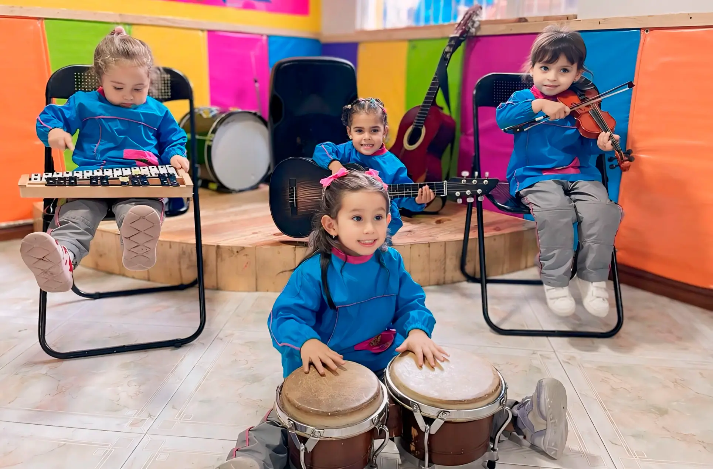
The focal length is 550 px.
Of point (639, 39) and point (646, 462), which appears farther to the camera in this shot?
point (639, 39)

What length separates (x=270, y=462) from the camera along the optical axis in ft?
4.13

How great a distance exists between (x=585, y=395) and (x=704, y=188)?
1.23 m

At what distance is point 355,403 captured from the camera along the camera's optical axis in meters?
1.16

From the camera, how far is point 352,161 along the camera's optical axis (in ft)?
7.88

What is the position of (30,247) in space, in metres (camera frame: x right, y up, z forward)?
(-0.94, -0.04, 1.58)

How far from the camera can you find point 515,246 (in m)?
2.87

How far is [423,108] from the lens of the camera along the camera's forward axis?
3023mm

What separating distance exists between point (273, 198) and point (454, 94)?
1449 millimetres

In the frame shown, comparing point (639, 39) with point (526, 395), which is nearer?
point (526, 395)

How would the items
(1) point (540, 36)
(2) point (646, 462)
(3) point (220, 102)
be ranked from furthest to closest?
1. (3) point (220, 102)
2. (1) point (540, 36)
3. (2) point (646, 462)

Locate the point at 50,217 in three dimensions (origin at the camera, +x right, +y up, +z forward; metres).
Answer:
(-1.10, 0.06, 1.98)

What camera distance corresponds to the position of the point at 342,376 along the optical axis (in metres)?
1.24

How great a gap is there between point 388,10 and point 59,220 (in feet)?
9.34

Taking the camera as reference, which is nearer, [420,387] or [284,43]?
[420,387]

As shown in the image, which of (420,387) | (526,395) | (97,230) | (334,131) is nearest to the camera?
(420,387)

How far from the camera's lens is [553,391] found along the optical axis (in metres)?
1.41

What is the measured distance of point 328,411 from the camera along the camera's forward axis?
114 centimetres

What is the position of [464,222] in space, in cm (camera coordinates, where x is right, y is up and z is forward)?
(60, 7, 307)

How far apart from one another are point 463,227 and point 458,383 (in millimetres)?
1817

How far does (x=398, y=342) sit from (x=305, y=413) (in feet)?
1.50

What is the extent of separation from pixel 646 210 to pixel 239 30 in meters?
2.90

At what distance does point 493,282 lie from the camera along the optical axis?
8.75ft
